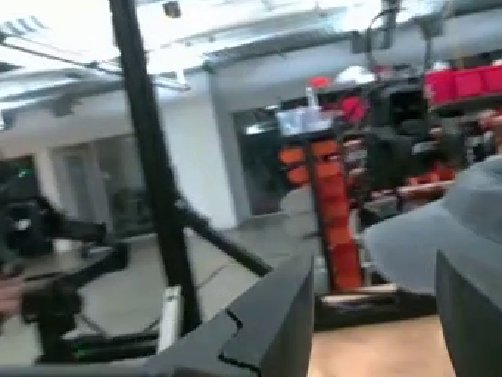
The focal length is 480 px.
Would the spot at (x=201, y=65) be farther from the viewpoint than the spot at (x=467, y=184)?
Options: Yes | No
Yes
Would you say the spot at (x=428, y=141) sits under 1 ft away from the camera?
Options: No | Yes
No
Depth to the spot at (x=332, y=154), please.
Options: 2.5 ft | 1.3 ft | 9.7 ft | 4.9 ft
9.7 ft
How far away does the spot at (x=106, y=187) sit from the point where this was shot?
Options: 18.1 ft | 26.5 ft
18.1 ft
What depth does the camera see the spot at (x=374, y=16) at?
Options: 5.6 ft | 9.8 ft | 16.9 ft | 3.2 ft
16.9 ft
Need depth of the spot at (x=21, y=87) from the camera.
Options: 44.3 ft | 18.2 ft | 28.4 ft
18.2 ft
